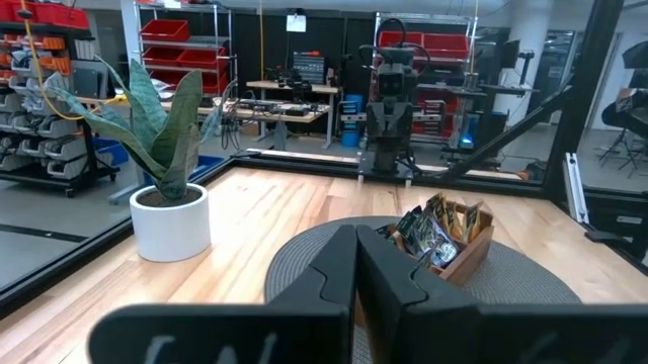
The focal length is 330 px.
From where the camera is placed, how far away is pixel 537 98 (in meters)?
3.89

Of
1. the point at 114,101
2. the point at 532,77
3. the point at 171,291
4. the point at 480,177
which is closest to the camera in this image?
the point at 171,291

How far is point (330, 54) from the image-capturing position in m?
4.68

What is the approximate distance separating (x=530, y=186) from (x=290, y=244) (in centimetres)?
58.1

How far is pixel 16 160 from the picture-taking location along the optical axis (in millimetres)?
2727

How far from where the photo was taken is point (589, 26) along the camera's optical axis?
1.971 ft

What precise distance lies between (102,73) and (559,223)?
293.3 centimetres

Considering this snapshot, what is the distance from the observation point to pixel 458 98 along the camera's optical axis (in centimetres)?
401.2

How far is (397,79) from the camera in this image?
56.8 cm

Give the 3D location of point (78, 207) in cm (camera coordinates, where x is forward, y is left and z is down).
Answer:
(250.8, 191.9, 17.6)

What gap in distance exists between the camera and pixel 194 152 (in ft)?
1.30

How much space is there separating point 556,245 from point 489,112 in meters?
3.81

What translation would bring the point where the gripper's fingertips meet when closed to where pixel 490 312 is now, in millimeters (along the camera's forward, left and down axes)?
(-75, -8, -5)

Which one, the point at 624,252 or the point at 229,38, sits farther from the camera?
the point at 229,38

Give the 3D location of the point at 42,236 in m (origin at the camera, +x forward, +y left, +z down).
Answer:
(2.106, 1.849, 0.332)

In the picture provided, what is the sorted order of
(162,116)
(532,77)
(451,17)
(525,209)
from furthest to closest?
1. (451,17)
2. (532,77)
3. (525,209)
4. (162,116)

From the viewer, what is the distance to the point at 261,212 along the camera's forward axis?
0.57 m

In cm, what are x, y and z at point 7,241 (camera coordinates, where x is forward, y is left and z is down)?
(202.1, 198.5, 34.9)

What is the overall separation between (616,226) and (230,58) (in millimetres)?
4806

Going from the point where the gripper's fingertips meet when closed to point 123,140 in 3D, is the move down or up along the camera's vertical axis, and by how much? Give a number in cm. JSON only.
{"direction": "up", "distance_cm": 6.8}

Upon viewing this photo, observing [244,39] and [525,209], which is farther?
[244,39]

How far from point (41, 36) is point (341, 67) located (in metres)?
3.31

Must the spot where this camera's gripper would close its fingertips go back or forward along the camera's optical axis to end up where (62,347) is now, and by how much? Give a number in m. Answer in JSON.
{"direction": "forward", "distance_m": 0.175}

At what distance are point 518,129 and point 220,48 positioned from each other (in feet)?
15.58

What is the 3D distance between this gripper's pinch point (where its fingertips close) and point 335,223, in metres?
0.43

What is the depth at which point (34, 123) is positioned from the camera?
8.359 ft

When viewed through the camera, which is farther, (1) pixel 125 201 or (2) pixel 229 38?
(2) pixel 229 38
